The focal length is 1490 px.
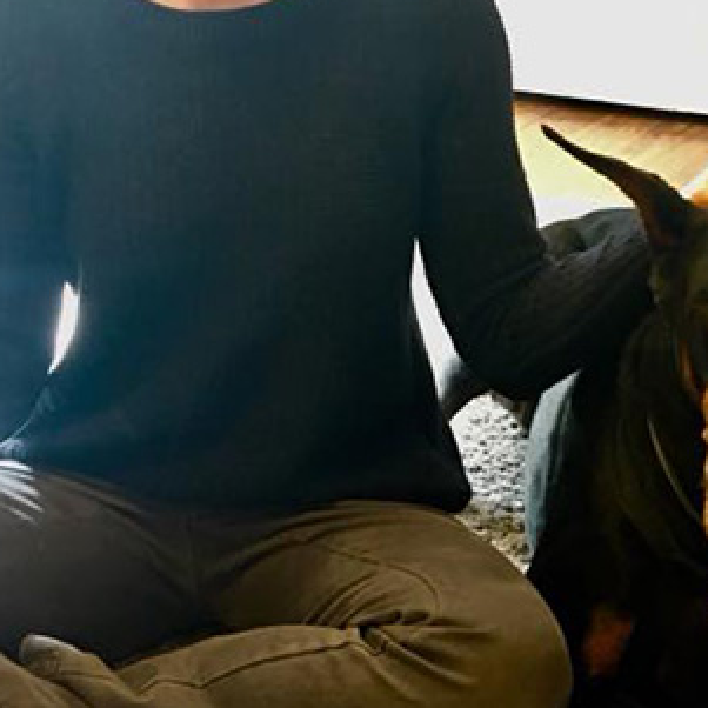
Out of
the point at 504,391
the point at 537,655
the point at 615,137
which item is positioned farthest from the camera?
the point at 615,137

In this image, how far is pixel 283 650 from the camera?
1.22 metres

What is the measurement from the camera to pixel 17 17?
135 centimetres

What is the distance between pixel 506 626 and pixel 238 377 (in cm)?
33

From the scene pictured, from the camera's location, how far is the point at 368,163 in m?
1.33

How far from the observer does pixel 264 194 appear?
1.32 meters

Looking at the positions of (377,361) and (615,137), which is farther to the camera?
(615,137)

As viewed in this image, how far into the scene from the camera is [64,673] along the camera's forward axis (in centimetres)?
124

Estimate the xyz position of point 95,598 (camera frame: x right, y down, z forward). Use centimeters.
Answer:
(-23, 21, 136)

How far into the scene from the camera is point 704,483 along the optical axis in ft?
4.12

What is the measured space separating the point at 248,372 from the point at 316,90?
26 cm

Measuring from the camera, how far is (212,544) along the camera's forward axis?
54.2 inches

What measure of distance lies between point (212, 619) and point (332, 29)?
55cm

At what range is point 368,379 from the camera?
1.39 metres

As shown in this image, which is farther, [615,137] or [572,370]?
[615,137]

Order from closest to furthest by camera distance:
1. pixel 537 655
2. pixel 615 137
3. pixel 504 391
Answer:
1. pixel 537 655
2. pixel 504 391
3. pixel 615 137

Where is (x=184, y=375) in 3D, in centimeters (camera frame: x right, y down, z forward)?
(-15, 2, 135)

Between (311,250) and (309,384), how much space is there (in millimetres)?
122

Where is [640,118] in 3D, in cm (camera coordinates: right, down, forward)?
(75, -61, 384)

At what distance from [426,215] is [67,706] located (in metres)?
0.54

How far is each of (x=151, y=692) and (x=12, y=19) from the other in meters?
0.60

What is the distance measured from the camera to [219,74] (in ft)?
4.31
